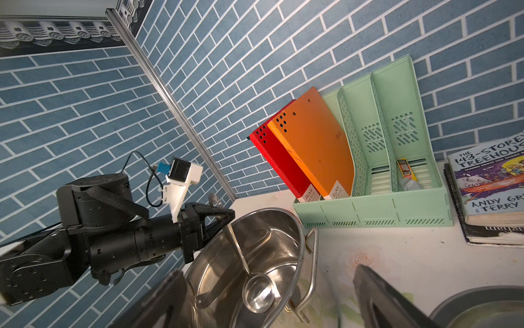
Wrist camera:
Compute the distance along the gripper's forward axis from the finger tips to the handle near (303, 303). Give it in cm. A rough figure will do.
7 centimetres

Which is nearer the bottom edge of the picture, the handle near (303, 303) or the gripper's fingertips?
The handle near (303, 303)

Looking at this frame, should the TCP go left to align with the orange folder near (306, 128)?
No

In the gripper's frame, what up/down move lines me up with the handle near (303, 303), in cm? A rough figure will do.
Down by 15 centimetres

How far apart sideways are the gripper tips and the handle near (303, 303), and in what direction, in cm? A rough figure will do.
Right by 5 centimetres

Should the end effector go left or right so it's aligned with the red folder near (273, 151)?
Right

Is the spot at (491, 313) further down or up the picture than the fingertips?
Down

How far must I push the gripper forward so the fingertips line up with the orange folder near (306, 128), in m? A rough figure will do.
0.39 metres

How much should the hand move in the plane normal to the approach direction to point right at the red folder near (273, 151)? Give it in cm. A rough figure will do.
Right by 2 centimetres and down by 8 centimetres

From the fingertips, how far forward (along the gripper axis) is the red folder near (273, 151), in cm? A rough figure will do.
38 centimetres

